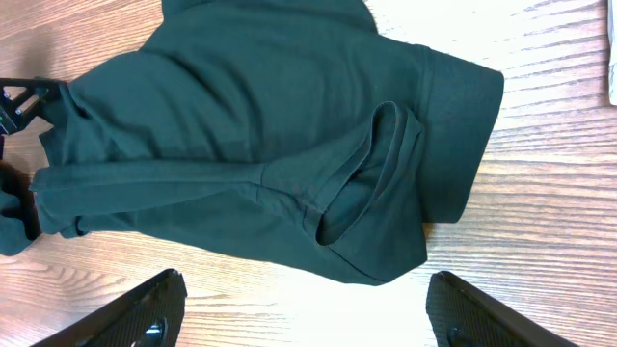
**How far is the point at 288,286 from me, looking through this camera?**
roughly 354 millimeters

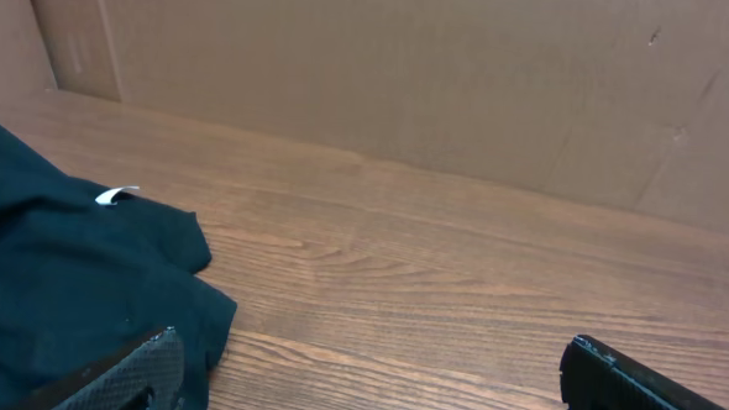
**How far is the point at 73,196 from me, looking through this camera?**
roughly 290 millimeters

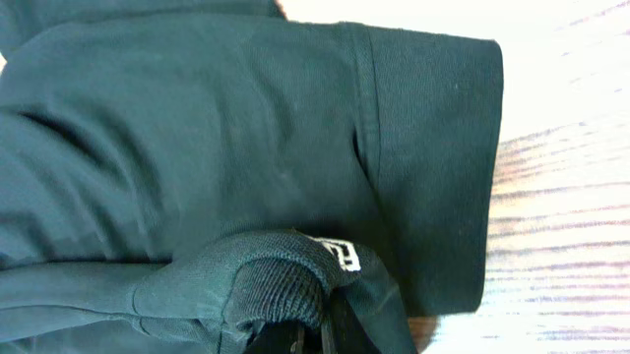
**How far is the point at 487,182 from me, looking through this camera?**
roughly 153 millimeters

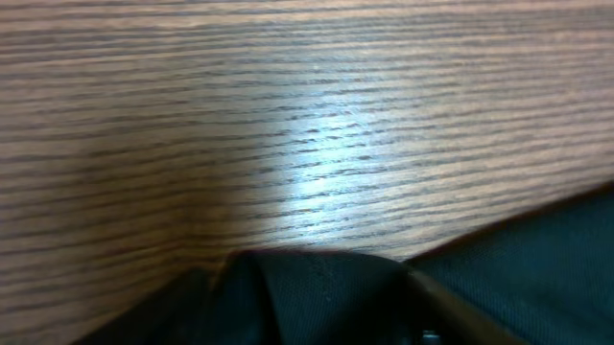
**How far is the point at 468,249 from me, looking through this camera?**
roughly 117 millimeters

